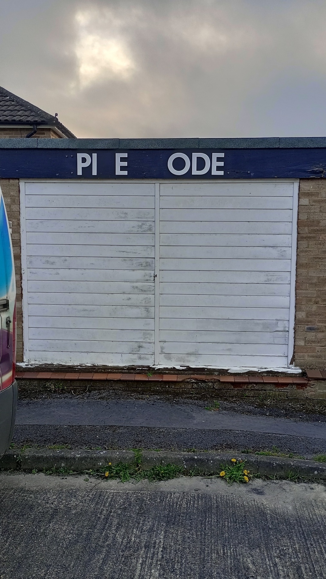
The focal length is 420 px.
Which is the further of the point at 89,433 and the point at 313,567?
the point at 89,433

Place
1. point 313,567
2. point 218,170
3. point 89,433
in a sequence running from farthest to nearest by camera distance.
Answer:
point 218,170
point 89,433
point 313,567

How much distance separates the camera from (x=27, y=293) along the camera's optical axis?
225 inches

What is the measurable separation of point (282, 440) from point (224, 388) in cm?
136

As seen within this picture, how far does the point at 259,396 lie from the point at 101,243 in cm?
285

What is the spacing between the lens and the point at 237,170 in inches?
211

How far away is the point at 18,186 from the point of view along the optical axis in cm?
564

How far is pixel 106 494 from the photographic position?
335 centimetres

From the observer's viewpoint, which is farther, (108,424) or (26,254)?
(26,254)

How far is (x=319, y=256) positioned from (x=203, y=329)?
5.71 feet

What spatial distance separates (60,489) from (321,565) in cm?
198

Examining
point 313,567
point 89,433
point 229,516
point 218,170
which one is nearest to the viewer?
point 313,567

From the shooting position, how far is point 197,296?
5539mm

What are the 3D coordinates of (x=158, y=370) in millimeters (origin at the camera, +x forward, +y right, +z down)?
(5566, -59, 1060)

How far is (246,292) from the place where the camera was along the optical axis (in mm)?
5500

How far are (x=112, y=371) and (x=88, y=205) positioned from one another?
7.26 ft

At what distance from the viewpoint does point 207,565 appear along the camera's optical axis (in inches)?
102

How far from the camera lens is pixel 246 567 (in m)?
2.58

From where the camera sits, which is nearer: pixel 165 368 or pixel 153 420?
pixel 153 420

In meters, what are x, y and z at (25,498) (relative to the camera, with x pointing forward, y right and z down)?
(3.30, -1.07, 1.63)

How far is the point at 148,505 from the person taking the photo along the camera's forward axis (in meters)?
3.21

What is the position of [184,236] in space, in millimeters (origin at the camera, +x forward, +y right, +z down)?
(5500, 280, -692)

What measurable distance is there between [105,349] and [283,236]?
9.01 feet
